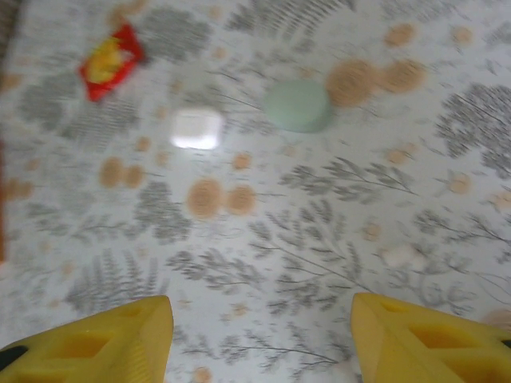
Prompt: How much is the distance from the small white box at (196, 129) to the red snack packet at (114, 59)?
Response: 18.7 cm

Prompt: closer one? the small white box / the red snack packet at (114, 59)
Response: The small white box

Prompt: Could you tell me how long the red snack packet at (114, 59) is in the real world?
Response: 9.3 cm

